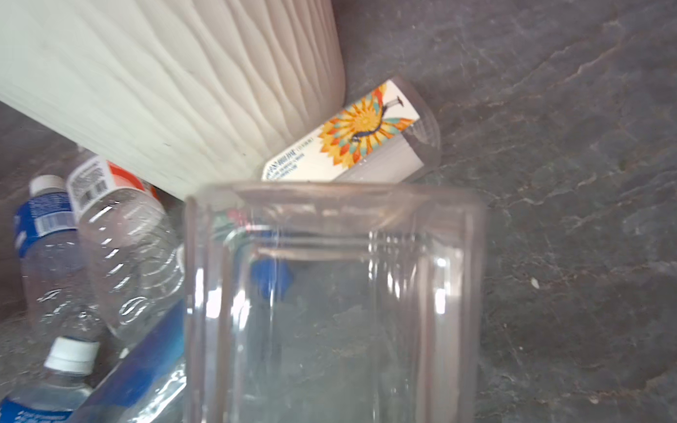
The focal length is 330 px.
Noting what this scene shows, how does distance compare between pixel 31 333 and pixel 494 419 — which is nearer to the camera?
pixel 494 419

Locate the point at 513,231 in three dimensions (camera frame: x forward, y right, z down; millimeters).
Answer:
(236, 120, 13)

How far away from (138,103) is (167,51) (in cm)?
3.3

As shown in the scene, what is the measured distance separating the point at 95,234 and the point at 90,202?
3.0cm

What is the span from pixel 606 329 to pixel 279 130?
0.779ft

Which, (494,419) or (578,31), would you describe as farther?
(578,31)

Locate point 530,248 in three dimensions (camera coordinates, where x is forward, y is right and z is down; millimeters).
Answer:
(229, 128, 24)

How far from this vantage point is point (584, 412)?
191 millimetres

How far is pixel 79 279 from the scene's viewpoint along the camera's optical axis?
0.25 meters

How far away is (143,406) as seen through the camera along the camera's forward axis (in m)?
0.19

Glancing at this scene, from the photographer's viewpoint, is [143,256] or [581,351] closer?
[581,351]

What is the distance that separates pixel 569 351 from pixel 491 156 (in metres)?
0.13

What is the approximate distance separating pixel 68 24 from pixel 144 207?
0.17 m

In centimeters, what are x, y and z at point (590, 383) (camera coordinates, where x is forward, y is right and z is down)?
(19.5, 14.4, 9.2)

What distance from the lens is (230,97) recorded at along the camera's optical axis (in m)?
0.19

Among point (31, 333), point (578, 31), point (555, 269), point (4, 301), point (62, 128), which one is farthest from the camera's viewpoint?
point (4, 301)

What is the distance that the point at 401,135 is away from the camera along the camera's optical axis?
0.699ft

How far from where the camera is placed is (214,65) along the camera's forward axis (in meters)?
0.17

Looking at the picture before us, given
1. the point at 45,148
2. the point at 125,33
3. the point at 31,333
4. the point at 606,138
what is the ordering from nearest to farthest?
1. the point at 125,33
2. the point at 606,138
3. the point at 31,333
4. the point at 45,148

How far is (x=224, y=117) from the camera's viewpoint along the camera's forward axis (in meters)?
0.20

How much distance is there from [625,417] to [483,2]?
1.029 feet

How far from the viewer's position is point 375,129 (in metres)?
0.21

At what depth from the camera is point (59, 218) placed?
0.28m
